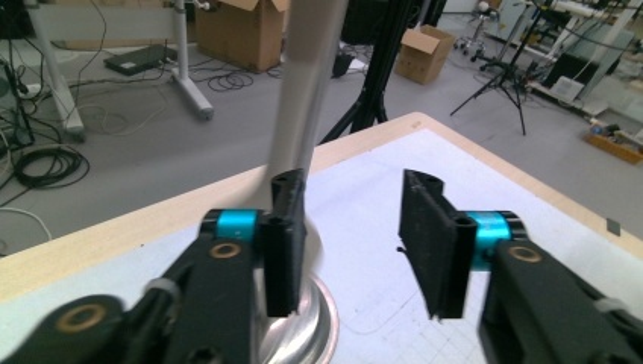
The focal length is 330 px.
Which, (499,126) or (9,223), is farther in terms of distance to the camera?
(499,126)

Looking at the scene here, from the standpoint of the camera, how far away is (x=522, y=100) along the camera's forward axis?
3089 mm

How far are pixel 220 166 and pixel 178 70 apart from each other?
0.846 m

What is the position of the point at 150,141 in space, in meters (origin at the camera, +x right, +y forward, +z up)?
(-0.784, 1.504, 0.184)

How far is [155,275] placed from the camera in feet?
1.119

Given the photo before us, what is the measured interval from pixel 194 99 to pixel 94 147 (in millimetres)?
532

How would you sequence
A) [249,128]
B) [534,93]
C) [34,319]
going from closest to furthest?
[34,319] → [249,128] → [534,93]

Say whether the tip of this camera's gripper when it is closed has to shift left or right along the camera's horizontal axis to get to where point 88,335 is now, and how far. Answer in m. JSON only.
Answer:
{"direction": "left", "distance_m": 0.044}

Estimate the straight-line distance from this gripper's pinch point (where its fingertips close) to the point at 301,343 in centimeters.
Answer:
24.9

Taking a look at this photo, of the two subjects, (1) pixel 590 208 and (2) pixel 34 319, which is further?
(1) pixel 590 208

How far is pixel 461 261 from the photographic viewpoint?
0.258 feet

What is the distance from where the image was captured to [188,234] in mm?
389

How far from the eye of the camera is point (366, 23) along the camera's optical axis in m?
3.170

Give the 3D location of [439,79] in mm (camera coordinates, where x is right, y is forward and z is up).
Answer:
(1087, 3045, 949)

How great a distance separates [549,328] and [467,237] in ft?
0.092

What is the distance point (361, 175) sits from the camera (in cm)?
54.7

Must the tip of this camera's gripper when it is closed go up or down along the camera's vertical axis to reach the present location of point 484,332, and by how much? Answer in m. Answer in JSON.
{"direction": "down", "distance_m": 0.027}

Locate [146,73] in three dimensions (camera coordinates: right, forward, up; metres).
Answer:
(-1.052, 1.963, 0.650)

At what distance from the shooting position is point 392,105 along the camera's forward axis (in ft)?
7.921

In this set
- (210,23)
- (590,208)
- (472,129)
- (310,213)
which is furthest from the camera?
(472,129)

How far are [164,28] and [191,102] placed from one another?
1.295ft

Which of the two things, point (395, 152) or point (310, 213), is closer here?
point (310, 213)

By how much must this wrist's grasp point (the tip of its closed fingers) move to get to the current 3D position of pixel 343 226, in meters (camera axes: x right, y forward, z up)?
(0.020, 0.336, -0.054)

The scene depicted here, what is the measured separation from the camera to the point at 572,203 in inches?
25.18

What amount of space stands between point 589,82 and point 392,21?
285.8 centimetres

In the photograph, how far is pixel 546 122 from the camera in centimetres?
280.9

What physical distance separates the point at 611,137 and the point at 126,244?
340.1 cm
